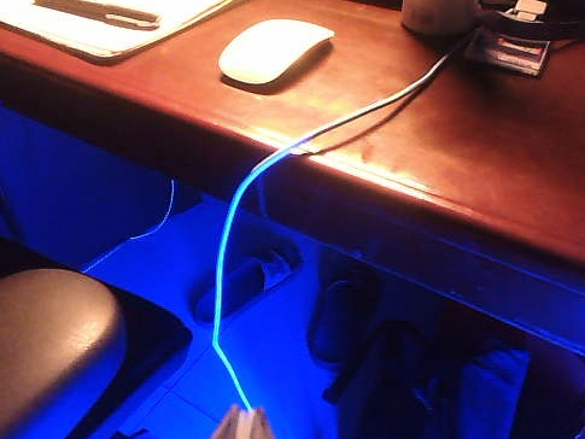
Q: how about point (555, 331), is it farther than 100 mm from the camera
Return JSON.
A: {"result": true}
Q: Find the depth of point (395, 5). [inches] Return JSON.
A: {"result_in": 20.1}
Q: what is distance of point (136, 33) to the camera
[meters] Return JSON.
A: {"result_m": 0.454}
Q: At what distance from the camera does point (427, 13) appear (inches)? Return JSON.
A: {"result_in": 18.0}
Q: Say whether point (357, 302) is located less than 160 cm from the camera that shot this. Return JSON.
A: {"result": true}
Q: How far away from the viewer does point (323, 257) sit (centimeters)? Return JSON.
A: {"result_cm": 126.5}
